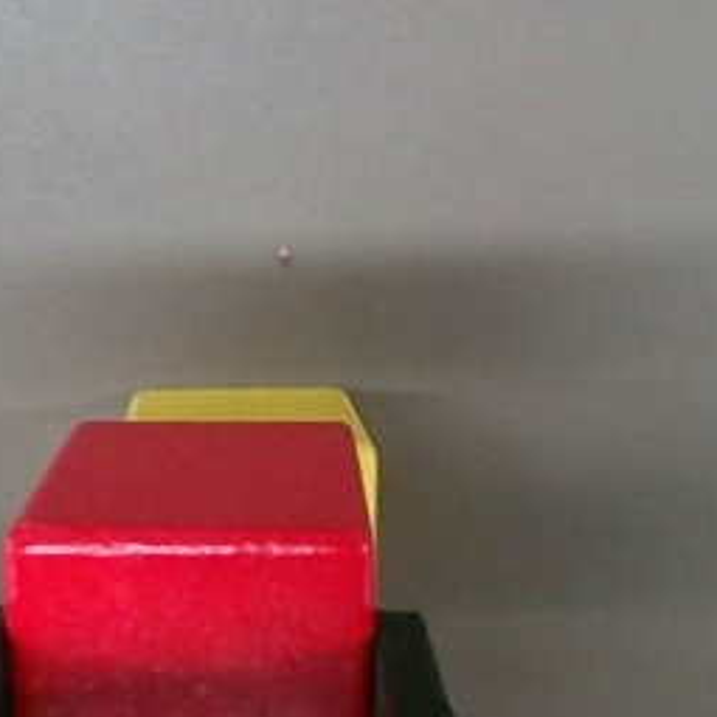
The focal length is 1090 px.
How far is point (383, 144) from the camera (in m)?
0.25
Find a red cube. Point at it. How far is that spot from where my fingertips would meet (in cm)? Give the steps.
Where the fingertips would meet: at (190, 668), depth ≈ 16.4 cm
Red cube: at (186, 656), depth ≈ 14.9 cm
Ahead = object depth - fingertip depth = 14.9 - 16.4 = -1.5 cm
Right of the fingertips ≈ 0.0 cm
Down from the fingertips ≈ -0.8 cm
Total distance = √(ahead² + right² + down²) = √((-1.5)² + 0.0² + (-0.8)²) = 1.7 cm
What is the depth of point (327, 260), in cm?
25.1
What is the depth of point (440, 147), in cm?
24.8
